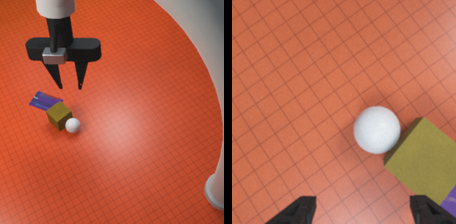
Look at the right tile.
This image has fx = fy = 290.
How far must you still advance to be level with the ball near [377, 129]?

around 10.8 cm

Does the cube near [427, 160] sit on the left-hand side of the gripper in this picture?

no

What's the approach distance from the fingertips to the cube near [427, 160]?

around 9.3 cm

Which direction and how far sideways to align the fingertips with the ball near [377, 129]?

right by 1.1 cm

